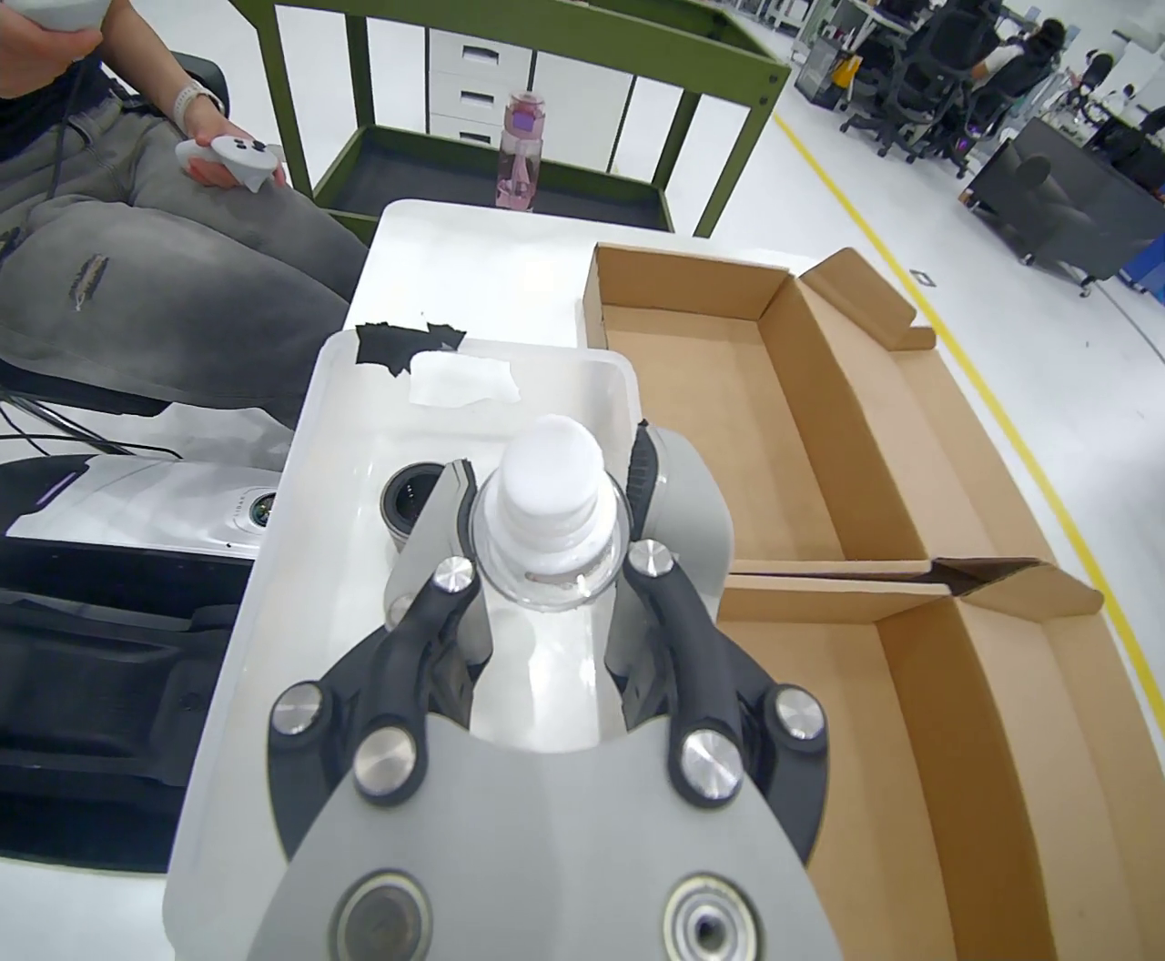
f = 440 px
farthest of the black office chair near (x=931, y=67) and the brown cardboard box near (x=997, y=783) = The black office chair
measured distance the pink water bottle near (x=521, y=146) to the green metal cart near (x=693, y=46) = 33.4 cm
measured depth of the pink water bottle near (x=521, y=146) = 73.3 cm
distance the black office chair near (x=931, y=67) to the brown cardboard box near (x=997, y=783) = 450.8 cm
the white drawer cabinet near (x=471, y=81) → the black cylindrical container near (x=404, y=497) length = 191.2 cm
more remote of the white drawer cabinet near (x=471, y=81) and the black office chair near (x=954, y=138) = The black office chair
